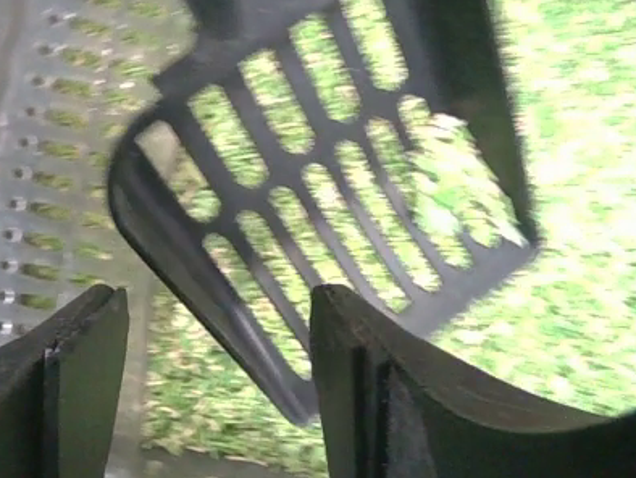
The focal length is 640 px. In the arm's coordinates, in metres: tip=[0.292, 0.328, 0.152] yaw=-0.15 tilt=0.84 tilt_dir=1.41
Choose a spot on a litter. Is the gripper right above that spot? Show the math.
Litter: at (635, 228)
Where the gripper would land: (197, 286)
Offset right in the image ≈ 0.187 m
Offset up in the image ≈ 0.008 m
Image right, in the arm's axes = (cos(yaw), sin(yaw)) = (cos(-0.15), sin(-0.15)) = (0.989, -0.149)
Image up, in the arm's axes = (-sin(yaw), cos(yaw)) = (0.149, 0.989)
Move = offset right × image right + offset up × image up = 0.187 × (0.989, -0.149) + 0.008 × (0.149, 0.989) = (0.186, -0.020) m
Goal = tip + move = (0.292, 0.328) + (0.186, -0.020) = (0.478, 0.308) m
Length of the move = √(0.186² + (-0.020)²) = 0.187 m
Lined up (within 0.02 m)? 0.187 ≥ 0.02, so no
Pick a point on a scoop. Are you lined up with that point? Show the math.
Scoop: at (328, 162)
Where the gripper would land: (197, 286)
Offset right in the image ≈ 0.033 m
Offset up in the image ≈ 0.030 m
Image right, in the arm's axes = (cos(yaw), sin(yaw)) = (cos(-0.15), sin(-0.15)) = (0.989, -0.149)
Image up, in the arm's axes = (-sin(yaw), cos(yaw)) = (0.149, 0.989)
Move = offset right × image right + offset up × image up = 0.033 × (0.989, -0.149) + 0.030 × (0.149, 0.989) = (0.037, 0.025) m
Goal = tip + move = (0.292, 0.328) + (0.037, 0.025) = (0.329, 0.353) m
Length of the move = √(0.037² + 0.025²) = 0.045 m
Lined up (within 0.02 m)? 0.045 ≥ 0.02, so no
